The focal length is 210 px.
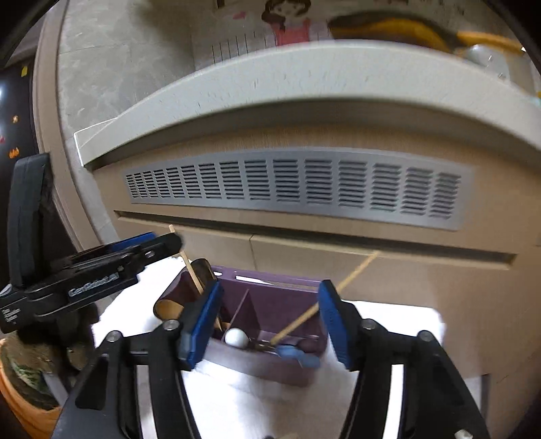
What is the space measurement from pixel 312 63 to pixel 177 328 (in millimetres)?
212

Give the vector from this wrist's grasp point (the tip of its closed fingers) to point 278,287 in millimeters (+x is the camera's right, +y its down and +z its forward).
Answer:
(8, 25, 85)

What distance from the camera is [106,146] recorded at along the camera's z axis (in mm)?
303

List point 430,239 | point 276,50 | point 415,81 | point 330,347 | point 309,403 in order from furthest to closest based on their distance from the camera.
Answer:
1. point 330,347
2. point 430,239
3. point 309,403
4. point 276,50
5. point 415,81

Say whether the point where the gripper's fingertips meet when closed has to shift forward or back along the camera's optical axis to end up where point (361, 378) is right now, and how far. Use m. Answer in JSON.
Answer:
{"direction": "back", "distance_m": 0.076}

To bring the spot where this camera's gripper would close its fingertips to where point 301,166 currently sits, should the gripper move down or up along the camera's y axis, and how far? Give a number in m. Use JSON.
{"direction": "up", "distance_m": 0.106}

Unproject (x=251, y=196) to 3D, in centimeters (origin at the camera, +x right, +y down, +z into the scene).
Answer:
(-2.3, -4.2, 27.0)

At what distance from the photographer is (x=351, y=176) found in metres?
0.206

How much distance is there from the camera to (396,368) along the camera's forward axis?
0.186m

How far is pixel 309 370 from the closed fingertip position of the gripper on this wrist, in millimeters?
102

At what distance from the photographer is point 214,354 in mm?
201

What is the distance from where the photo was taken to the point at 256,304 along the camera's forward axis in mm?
235

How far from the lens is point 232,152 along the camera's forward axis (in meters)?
0.245

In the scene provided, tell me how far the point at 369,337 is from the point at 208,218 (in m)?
0.296

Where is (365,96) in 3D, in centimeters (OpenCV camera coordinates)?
(8.3, -11.4, 13.8)

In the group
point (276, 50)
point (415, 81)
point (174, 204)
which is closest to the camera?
point (415, 81)

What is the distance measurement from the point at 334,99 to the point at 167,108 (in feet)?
0.661

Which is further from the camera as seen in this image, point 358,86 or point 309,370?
point 309,370

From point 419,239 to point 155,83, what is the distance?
89.1 centimetres

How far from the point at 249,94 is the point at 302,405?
0.344 m

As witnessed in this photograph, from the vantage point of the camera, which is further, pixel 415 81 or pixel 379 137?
pixel 379 137

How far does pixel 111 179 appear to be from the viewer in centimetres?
39.7

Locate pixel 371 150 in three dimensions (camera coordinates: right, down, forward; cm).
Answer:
(10.4, -8.0, 18.2)

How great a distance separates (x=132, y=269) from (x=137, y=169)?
31.4cm

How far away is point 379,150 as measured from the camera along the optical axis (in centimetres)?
17.9

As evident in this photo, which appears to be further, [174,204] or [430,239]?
[174,204]

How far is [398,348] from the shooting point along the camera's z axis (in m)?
0.065
